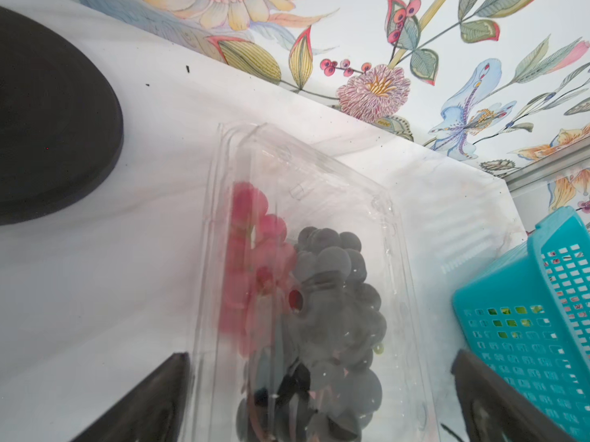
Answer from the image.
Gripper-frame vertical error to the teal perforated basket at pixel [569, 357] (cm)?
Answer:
Down: 10.4 centimetres.
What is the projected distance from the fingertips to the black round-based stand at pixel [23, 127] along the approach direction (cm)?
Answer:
Around 6.8 centimetres.
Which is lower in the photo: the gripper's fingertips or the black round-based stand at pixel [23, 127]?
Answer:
The gripper's fingertips.
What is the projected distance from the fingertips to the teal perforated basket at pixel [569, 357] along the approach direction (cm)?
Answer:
Around 8.2 centimetres.
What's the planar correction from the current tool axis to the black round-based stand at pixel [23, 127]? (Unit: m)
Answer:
Left: 0.140 metres / up: 0.066 metres.
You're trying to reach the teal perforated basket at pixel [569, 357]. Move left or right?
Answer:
Right.
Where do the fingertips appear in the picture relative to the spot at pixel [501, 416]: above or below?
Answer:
Above.
